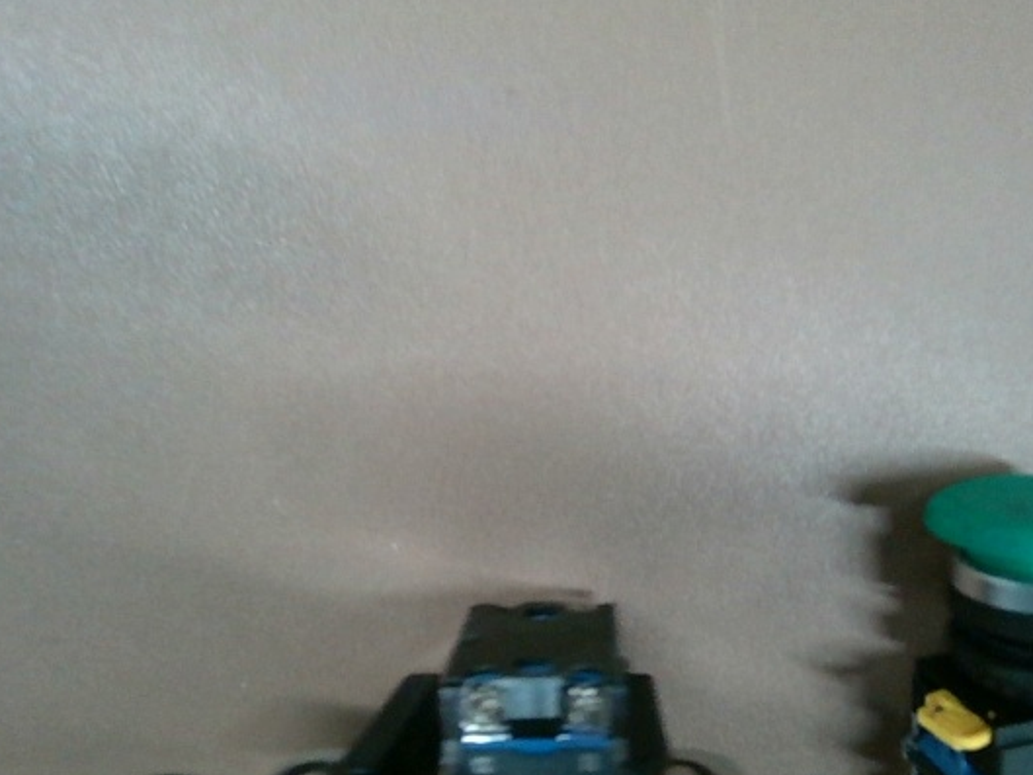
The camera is 14.7 centimetres above the table.
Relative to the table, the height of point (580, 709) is 3.3 centimetres.
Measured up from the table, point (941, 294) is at 0.0 centimetres.
